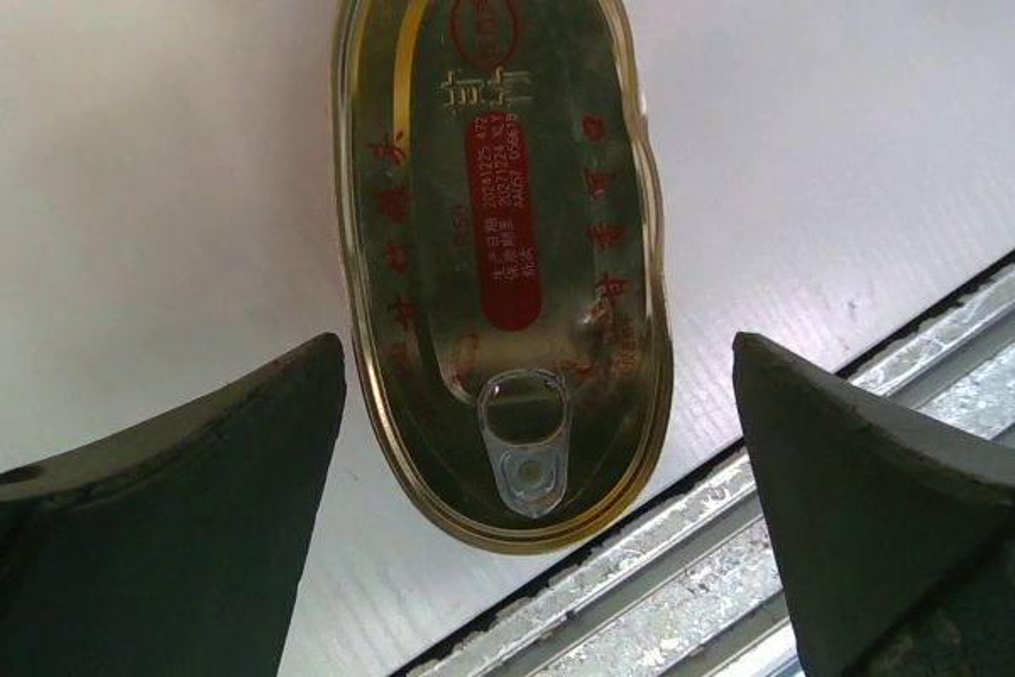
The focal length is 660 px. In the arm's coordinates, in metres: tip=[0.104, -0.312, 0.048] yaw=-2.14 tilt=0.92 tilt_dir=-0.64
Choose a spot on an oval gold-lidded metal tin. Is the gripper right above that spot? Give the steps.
Oval gold-lidded metal tin: pixel (501, 202)
Where the gripper would land: (536, 354)
Error right in the picture ≈ -0.008 m
Error up in the picture ≈ 0.034 m
Picture right, in the arm's axes = (cos(yaw), sin(yaw)) = (cos(-2.14), sin(-2.14)) = (-0.539, -0.842)
Picture up, in the arm's axes = (-sin(yaw), cos(yaw)) = (0.842, -0.539)
Move = error right * picture right + error up * picture up = -0.008 * (-0.539, -0.842) + 0.034 * (0.842, -0.539) = (0.033, -0.012) m
Goal = tip + move = (0.104, -0.312) + (0.033, -0.012) = (0.137, -0.324) m
Distance to move = sqrt(0.033^2 + (-0.012)^2) = 0.035 m
Lined up (within 0.02 m)? 0.035 >= 0.02, so no
